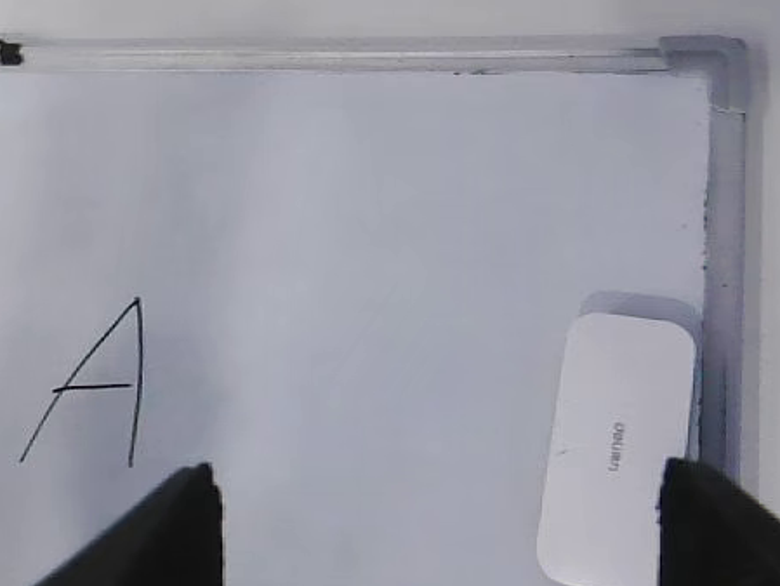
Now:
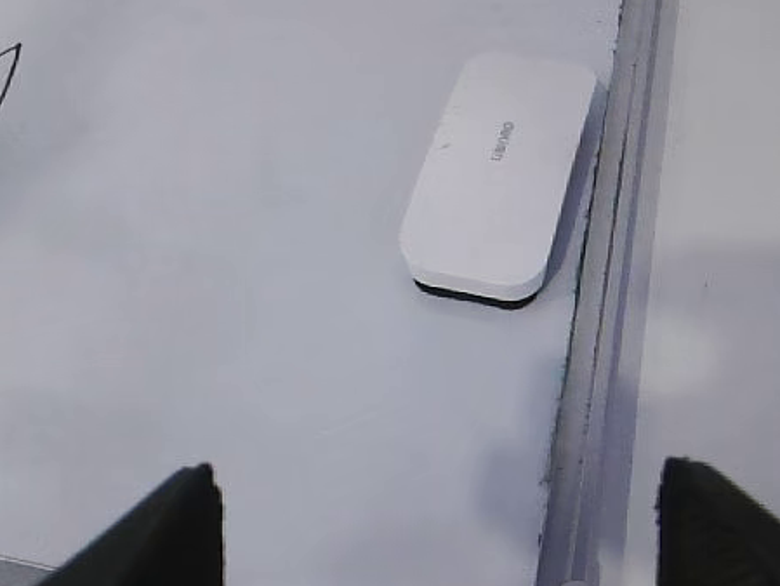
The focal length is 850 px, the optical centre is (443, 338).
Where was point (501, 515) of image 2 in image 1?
out of view
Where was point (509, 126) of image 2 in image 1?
[621, 427]
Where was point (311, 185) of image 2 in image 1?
[439, 453]
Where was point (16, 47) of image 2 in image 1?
[135, 303]
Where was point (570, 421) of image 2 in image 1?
out of view
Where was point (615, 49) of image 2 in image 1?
[705, 264]
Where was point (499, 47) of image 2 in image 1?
[590, 267]
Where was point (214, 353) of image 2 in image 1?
out of view
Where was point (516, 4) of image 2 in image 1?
[600, 206]
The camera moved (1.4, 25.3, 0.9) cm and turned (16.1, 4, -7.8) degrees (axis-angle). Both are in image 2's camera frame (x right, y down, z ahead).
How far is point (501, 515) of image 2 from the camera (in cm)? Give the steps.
In image 1: out of view, so can't triangulate
Depth: about 31.0 cm
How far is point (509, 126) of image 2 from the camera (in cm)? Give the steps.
In image 1: (621, 427)
Lens distortion: small
Without the rotation = (621, 427) rotated by (-16.1, -4, 7.8) degrees = (539, 701)
Disparity in y = 701 - 126 = 575 px
Pixels from centre = 701 - 338 = 363 px
Depth = (focal length * move down - pixels from centre * move ahead) / disparity = (850 * 25.3 - 363 * 0.9) / 575 = (21505 - 326.7) / 575 = 21178.3 / 575 = 36.8 cm
